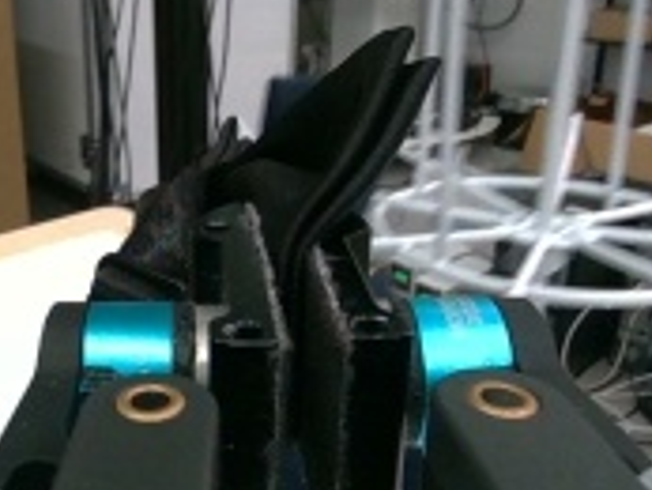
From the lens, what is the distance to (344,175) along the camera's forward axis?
107mm

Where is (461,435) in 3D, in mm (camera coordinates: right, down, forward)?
(11, 15, 68)

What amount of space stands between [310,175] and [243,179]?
0.064 feet

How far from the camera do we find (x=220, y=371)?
3.26 inches

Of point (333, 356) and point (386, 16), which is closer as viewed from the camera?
point (333, 356)

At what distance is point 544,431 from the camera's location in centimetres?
6.9

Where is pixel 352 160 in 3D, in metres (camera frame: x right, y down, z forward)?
(0.003, -0.011, 0.108)

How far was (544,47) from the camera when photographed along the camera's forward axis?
11.405 ft

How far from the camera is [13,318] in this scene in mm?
597

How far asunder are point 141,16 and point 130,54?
9.0 centimetres

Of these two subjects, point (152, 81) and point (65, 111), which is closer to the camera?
point (152, 81)

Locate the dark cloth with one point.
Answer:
(314, 167)

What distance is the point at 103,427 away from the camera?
0.064 m

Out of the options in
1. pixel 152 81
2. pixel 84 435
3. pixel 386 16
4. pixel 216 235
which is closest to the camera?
pixel 84 435

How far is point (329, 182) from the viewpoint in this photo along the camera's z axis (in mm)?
109

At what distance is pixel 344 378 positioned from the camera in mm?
84

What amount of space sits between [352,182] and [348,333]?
0.028 metres

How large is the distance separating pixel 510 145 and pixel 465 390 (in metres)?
3.396
